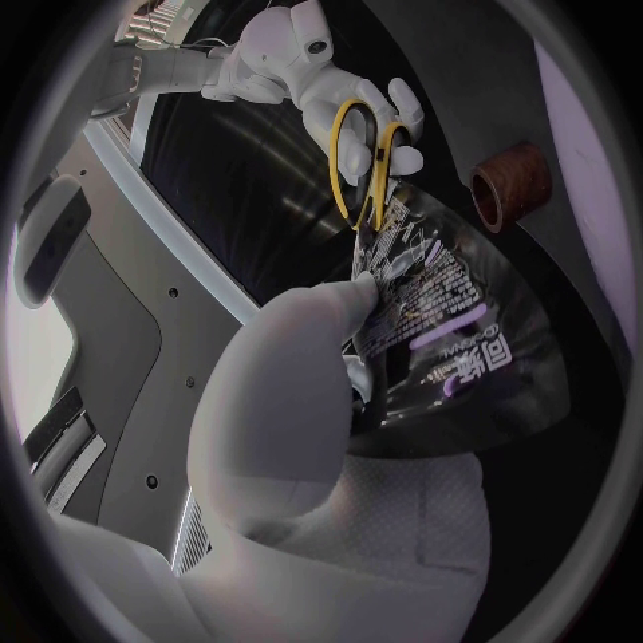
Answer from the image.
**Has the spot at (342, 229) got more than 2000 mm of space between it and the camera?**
no

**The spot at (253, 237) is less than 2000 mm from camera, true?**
yes

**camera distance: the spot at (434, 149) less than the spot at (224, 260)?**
yes

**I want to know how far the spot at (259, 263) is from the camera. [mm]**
1354 mm

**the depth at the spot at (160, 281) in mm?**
996 mm

